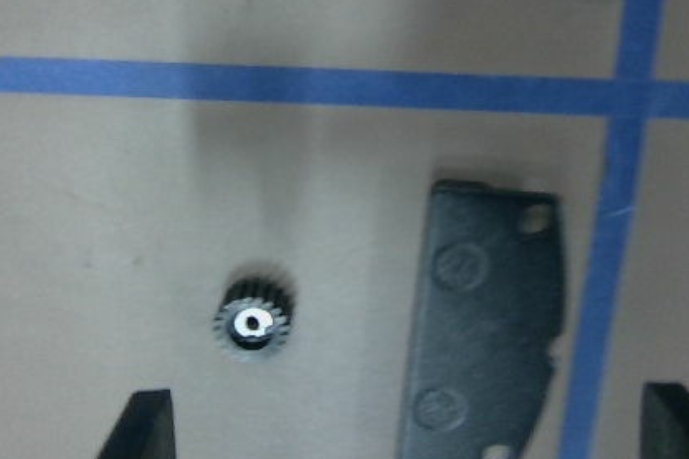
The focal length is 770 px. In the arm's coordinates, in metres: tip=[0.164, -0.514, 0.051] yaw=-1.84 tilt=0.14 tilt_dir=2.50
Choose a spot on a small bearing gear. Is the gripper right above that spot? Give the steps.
Small bearing gear: at (251, 322)
Where the gripper would land: (398, 277)
Error right in the picture ≈ -0.042 m
Error up in the picture ≈ -0.012 m
Picture right, in the arm's axes = (cos(yaw), sin(yaw)) = (cos(-1.84), sin(-1.84)) = (-0.266, -0.964)
Picture up, in the arm's axes = (-sin(yaw), cos(yaw)) = (0.964, -0.266)
Move = error right · picture right + error up · picture up = -0.042 · (-0.266, -0.964) + (-0.012) · (0.964, -0.266) = (0.000, 0.044) m
Goal = tip + move = (0.164, -0.514) + (0.000, 0.044) = (0.164, -0.470) m
Length of the move = √(0.000² + 0.044²) = 0.044 m
Lined up (within 0.02 m)? 0.044 ≥ 0.02, so no
